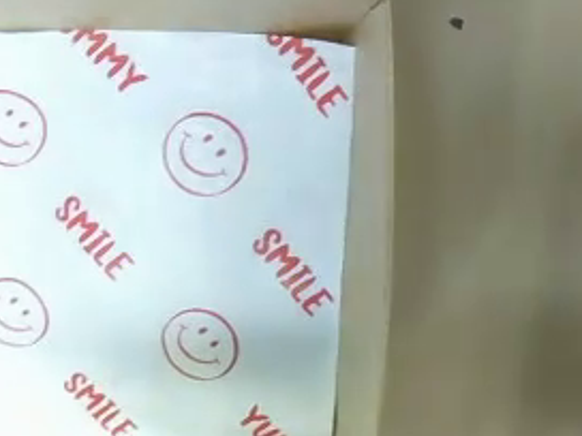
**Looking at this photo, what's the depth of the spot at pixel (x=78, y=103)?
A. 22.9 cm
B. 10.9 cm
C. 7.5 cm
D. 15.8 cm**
D

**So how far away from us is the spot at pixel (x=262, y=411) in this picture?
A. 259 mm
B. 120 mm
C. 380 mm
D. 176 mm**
D

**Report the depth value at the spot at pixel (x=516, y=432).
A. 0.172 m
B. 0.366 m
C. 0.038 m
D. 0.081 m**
A

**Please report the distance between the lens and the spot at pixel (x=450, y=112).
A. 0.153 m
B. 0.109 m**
A

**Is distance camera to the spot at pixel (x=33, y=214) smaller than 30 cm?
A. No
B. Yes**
B

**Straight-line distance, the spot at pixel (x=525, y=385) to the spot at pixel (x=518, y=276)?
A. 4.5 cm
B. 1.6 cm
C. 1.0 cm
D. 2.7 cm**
D

